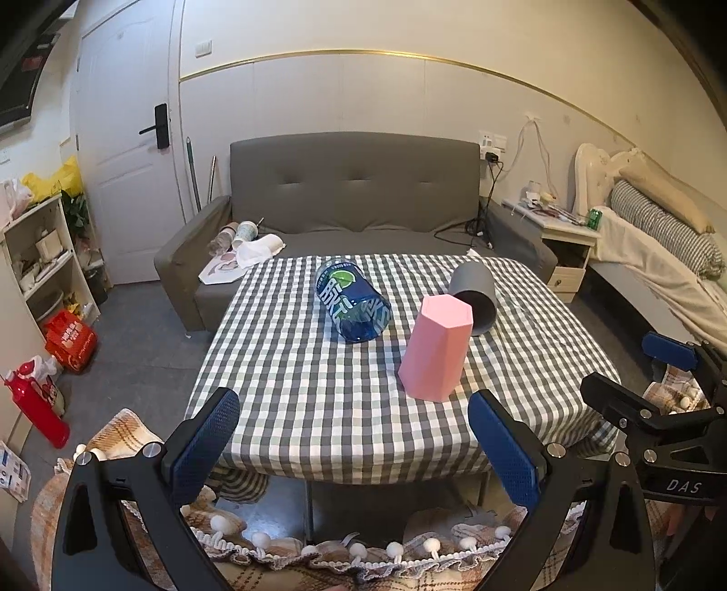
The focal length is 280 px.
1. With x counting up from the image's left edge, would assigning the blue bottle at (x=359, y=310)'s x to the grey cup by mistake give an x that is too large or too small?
Too small
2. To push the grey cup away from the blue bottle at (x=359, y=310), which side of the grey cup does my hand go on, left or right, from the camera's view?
Left
